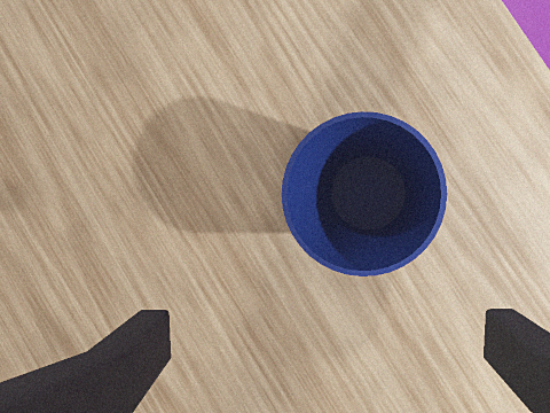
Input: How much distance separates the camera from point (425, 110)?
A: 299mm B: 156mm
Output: A: 299mm
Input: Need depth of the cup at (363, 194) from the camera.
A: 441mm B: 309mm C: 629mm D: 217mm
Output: B: 309mm
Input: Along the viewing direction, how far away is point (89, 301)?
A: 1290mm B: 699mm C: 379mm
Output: C: 379mm
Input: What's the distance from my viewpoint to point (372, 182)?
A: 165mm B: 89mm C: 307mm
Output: C: 307mm
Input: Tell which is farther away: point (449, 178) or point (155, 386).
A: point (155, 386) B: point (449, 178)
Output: A: point (155, 386)
